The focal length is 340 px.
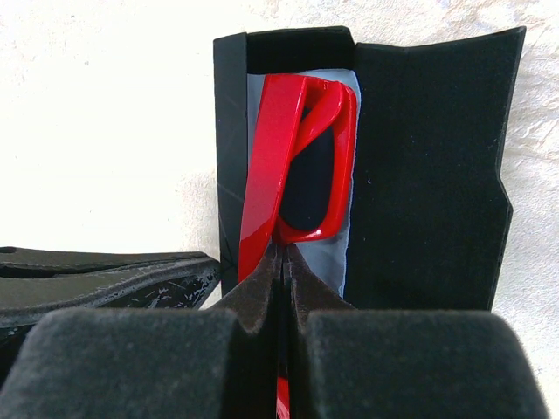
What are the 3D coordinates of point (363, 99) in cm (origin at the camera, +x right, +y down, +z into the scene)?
(3.1, -4.5, 13.3)

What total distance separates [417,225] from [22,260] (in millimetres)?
136

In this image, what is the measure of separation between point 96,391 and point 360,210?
0.404ft

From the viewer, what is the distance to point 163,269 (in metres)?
0.126

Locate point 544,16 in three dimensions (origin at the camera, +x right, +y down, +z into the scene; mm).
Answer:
(91, -70, 119)

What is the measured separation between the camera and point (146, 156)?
0.590 ft

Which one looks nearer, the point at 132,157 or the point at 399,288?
the point at 399,288

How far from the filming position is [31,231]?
0.217 meters

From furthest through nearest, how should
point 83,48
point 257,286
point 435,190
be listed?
point 83,48 → point 435,190 → point 257,286

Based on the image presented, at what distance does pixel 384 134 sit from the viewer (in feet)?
0.437

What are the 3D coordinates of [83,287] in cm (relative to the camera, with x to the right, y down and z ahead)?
(-5.9, 2.2, 9.9)

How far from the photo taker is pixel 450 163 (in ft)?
0.415

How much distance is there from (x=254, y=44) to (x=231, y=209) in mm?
62

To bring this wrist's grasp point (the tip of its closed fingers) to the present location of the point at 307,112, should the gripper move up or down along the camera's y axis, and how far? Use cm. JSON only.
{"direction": "up", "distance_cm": 5.2}

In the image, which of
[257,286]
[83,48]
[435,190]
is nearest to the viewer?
[257,286]

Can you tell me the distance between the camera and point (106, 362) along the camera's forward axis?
3.2cm

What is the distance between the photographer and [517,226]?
0.449 ft

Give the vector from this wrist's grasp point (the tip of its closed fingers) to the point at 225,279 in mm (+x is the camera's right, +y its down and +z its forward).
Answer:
(-25, 14, 4)

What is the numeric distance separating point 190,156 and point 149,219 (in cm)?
4.5

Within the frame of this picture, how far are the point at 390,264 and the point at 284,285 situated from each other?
0.062m

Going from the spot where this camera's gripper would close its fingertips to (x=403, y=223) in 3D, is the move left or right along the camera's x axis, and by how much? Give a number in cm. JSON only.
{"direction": "right", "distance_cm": 4.9}

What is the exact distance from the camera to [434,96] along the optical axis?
4.93 inches

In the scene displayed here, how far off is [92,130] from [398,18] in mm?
162

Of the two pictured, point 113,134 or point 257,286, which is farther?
point 113,134

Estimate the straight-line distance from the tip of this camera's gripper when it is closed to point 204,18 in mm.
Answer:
110

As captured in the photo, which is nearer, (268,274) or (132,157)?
(268,274)

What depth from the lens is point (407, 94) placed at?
0.128 metres
